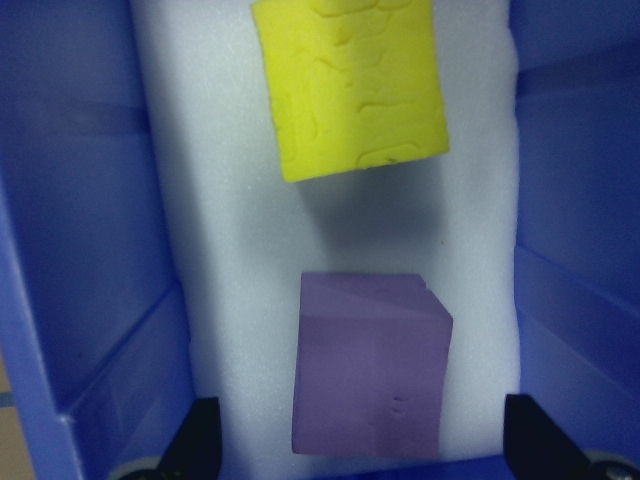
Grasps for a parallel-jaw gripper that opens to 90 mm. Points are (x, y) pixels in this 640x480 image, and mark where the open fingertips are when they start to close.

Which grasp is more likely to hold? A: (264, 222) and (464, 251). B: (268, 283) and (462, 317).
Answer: B

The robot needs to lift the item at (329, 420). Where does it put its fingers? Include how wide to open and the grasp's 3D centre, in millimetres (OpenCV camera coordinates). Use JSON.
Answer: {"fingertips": [[271, 348], [449, 358]], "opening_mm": 80, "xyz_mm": [17, 50, 206]}

